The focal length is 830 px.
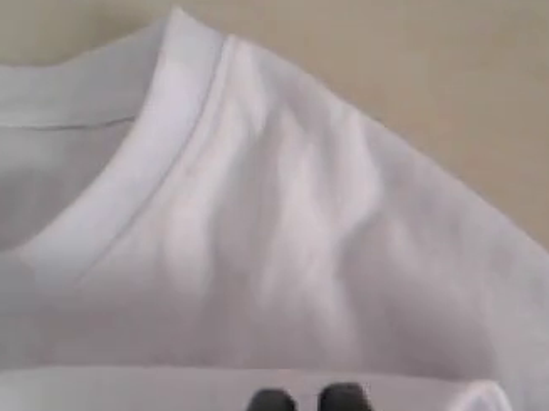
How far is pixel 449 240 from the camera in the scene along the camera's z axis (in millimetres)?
208

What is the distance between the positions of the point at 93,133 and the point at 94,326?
58mm

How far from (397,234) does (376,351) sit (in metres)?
0.03

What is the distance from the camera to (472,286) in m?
0.20

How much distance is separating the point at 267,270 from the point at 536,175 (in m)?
0.07

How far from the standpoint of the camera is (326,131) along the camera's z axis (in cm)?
22.3

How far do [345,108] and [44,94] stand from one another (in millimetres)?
98

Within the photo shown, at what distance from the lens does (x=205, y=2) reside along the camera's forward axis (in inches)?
10.17

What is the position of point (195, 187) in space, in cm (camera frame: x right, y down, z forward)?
(-2.2, -0.5, 23.1)

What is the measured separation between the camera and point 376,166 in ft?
0.71

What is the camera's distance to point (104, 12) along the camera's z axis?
271mm

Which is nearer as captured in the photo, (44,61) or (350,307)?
(350,307)

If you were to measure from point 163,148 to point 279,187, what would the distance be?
36 mm

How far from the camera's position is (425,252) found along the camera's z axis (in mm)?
209

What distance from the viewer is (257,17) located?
0.25 metres

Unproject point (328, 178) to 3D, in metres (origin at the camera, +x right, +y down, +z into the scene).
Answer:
(0.014, -0.007, 0.219)

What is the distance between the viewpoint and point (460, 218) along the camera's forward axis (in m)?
0.21

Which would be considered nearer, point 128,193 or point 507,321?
point 507,321

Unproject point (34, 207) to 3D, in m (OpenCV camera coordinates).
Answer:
(-0.073, 0.001, 0.256)

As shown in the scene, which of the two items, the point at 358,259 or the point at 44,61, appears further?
the point at 44,61
